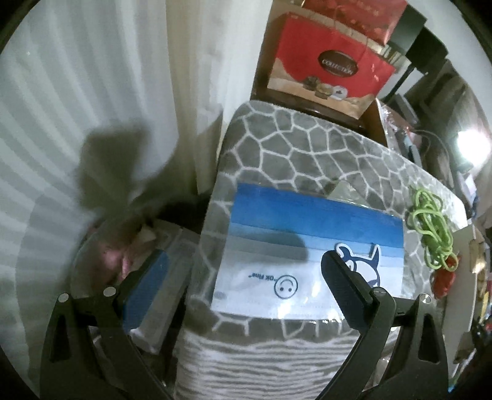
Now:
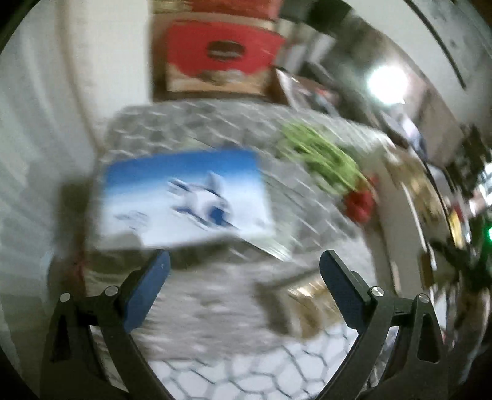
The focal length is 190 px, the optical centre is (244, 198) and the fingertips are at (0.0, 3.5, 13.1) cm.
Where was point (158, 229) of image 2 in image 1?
[308, 300]
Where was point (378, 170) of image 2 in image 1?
[462, 248]
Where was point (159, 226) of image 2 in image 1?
[310, 296]
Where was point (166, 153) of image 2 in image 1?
[317, 193]
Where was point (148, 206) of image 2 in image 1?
[300, 268]
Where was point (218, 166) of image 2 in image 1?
[374, 231]
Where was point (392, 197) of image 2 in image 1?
[463, 277]
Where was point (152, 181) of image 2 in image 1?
[307, 233]
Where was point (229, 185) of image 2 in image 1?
[383, 259]
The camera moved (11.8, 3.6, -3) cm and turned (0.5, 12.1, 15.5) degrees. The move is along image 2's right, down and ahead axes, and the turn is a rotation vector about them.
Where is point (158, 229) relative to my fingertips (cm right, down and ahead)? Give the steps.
Match in image 1: (308, 300)
Lens distortion: too large to triangulate
Depth by eye ≈ 15.2 cm
Right of the camera ≈ -7.5 cm
Down from the camera ≈ 2.7 cm
Offset = (right, down, depth) - fingertips = (-7.5, 2.7, 15.2) - (0.0, 3.5, 13.1) = (-7.5, -0.8, 2.1) cm
Would closing now pinch that exact spot? no
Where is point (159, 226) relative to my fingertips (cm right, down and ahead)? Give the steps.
Match in image 1: (310, 296)
Lens distortion: too large to triangulate
Depth by eye ≈ 15.3 cm
Right of the camera ≈ -7.4 cm
Down from the camera ≈ 2.4 cm
Offset = (right, down, depth) - fingertips = (-7.4, 2.4, 15.3) - (0.0, 3.5, 13.1) = (-7.4, -1.1, 2.2) cm
Would closing now pinch that exact spot? no
